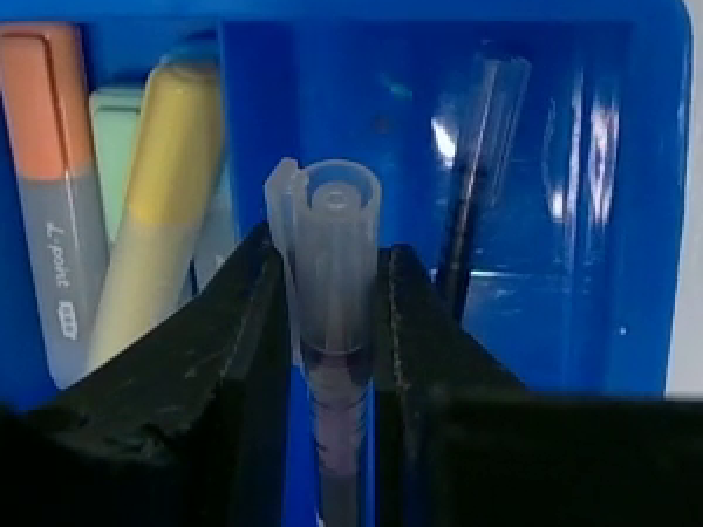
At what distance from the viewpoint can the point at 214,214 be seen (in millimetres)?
248

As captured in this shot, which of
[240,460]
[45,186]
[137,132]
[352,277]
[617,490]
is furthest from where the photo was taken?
[45,186]

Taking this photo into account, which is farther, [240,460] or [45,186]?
[45,186]

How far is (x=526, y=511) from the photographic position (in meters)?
0.035

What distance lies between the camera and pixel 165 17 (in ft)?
0.548

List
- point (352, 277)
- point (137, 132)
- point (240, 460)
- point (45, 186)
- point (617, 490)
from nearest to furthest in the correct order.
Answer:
point (617, 490) < point (240, 460) < point (352, 277) < point (137, 132) < point (45, 186)

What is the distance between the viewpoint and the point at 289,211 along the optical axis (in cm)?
13.5

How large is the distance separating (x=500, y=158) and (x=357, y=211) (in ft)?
0.418

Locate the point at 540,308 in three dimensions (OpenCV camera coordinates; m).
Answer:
(0.055, 0.012, 0.269)

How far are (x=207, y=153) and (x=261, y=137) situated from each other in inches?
0.55

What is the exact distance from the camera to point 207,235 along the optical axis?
253mm

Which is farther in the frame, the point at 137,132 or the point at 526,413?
the point at 137,132

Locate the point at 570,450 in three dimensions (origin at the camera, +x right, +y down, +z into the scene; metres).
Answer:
(0.008, 0.007, 0.034)

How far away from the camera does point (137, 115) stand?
0.798 ft

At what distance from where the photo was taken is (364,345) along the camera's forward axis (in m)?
0.139

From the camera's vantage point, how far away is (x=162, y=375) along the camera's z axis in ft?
0.295

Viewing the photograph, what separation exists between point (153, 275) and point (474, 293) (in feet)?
0.301

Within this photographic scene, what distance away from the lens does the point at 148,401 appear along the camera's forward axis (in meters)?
0.083

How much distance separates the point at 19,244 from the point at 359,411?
0.166 metres

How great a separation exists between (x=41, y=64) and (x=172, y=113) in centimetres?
5.0

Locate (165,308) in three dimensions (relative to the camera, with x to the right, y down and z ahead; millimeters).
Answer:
(-51, 12, 258)

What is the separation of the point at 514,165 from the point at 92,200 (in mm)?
119

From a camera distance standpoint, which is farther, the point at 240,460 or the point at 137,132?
the point at 137,132
